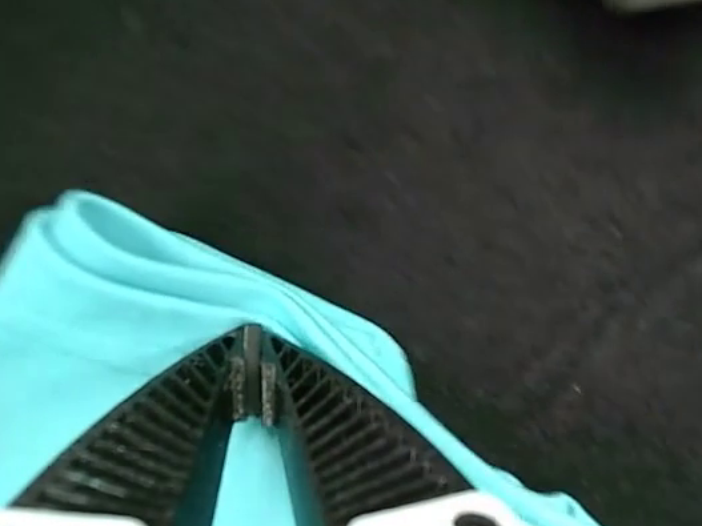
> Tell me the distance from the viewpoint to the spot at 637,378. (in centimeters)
13.3 centimeters or so.
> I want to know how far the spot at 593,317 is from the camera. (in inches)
Estimated at 5.2 inches.
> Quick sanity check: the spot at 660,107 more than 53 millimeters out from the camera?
yes
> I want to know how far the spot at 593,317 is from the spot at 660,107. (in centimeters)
Somewhere around 4.5 centimeters.
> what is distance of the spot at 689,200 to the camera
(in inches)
Depth: 5.1 inches.
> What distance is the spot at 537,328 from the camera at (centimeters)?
The depth is 13.3 centimeters.
